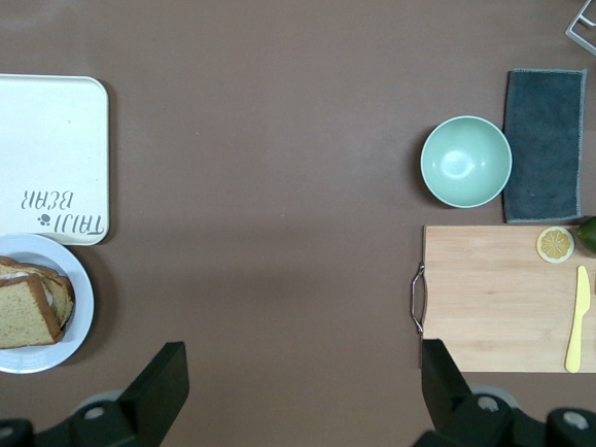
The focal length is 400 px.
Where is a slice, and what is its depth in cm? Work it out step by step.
Pixel: (28, 322)
Opposite edges: (27, 274), (31, 344)
Span in the image = sqrt((31 - 27)**2 + (344 - 274)**2) = 70 px
True span ~ 10.8 cm
Depth = focal length * true span / span in the image = 400 * 10.8 / 70 = 61.7 cm
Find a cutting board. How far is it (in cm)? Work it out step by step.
Pixel: (499, 303)
Opposite edges: (525, 370), (526, 225)
Span in the image = sqrt((526 - 525)**2 + (370 - 225)**2) = 145 px
True span ~ 23.5 cm
Depth = focal length * true span / span in the image = 400 * 23.5 / 145 = 64.8 cm
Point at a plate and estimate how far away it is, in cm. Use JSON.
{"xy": [28, 248], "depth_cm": 61.0}
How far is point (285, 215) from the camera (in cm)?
63.1
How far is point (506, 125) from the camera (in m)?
0.617
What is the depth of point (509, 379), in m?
0.642
